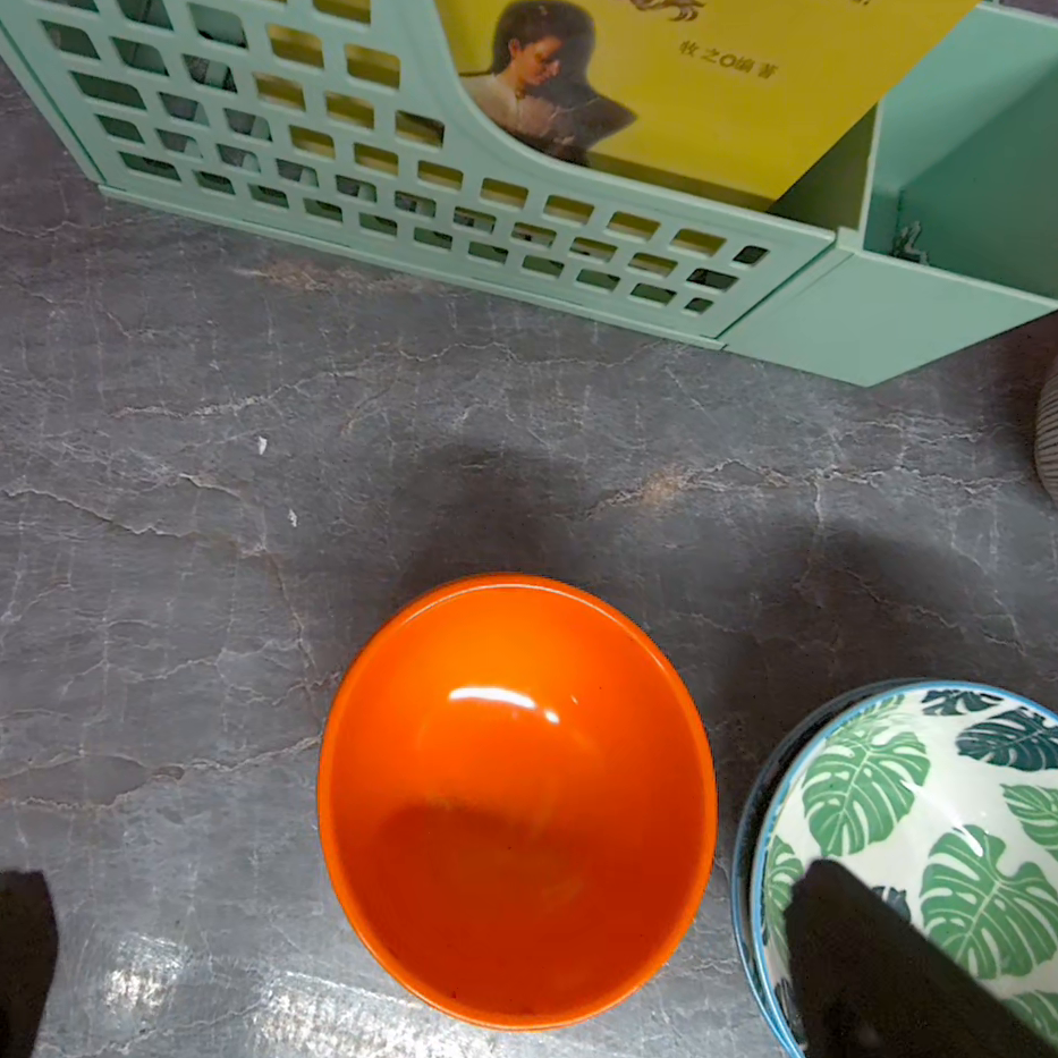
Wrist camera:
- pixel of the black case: Black case not found.
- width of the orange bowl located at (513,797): 111 millimetres.
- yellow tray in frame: No.
